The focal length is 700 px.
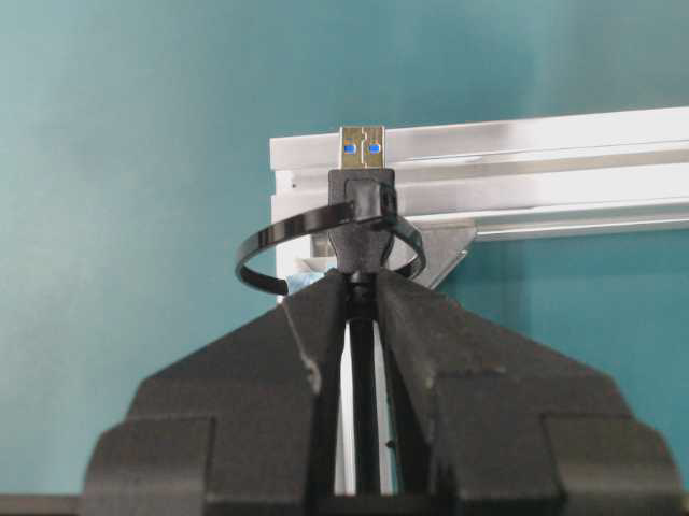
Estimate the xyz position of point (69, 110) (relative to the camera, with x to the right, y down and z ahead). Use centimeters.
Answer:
(-9.7, -5.7, 25.0)

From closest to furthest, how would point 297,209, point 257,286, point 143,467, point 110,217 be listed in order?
point 143,467, point 257,286, point 297,209, point 110,217

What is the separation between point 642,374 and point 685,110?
0.078 meters

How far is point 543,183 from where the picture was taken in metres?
0.199

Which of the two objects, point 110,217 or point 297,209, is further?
point 110,217

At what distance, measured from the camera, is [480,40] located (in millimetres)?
244

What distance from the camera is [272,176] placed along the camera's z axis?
9.31 inches

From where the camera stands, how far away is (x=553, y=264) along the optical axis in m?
0.222

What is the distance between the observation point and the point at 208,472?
0.219 ft

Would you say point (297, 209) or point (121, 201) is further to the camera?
point (121, 201)

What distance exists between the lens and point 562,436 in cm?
7.1

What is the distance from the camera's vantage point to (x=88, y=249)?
23.5cm

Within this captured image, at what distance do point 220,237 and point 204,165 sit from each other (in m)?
0.027

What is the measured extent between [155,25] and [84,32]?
0.027 meters

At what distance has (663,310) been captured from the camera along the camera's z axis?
215mm

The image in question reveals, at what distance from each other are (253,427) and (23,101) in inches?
8.78

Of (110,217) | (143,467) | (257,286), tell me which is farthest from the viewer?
(110,217)

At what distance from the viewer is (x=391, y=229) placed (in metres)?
0.154

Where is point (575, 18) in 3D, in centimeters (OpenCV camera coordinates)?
(8.2, -8.7, 24.3)

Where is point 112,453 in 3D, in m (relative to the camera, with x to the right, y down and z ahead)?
(-0.022, 0.018, 0.069)

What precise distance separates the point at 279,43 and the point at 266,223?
0.068 meters

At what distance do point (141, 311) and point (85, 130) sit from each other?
7.0cm

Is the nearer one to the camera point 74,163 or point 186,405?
point 186,405
